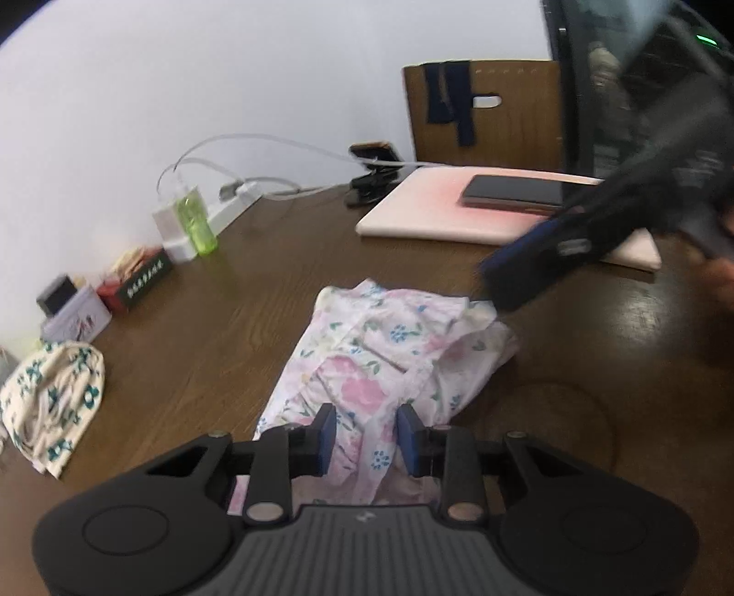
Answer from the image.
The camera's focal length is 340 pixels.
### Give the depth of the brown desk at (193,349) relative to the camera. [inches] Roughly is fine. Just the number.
11

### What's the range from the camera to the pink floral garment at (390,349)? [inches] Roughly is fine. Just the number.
6

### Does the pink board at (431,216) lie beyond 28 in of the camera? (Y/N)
N

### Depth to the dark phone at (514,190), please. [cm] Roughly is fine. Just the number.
31

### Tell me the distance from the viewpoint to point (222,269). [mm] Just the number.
376

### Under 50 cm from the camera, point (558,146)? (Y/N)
N

